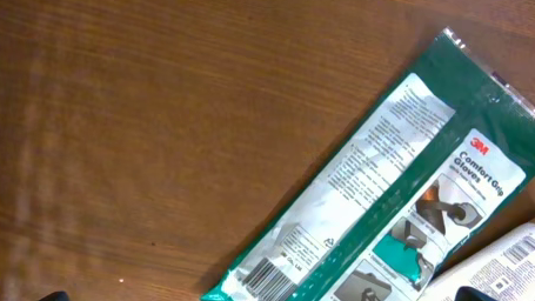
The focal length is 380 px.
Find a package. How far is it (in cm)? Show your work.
Location: (450, 144)
Edge pixels: (323, 165), (434, 267)
Apparent size = sqrt((434 - 323)**2 + (267 - 165)**2) = 151 px
True size ~ 12.5 cm
Depth = focal length * true size / apparent size = 380 * 12.5 / 151 = 31.5 cm
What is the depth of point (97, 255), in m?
0.324
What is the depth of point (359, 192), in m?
0.320
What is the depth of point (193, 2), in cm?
31.8
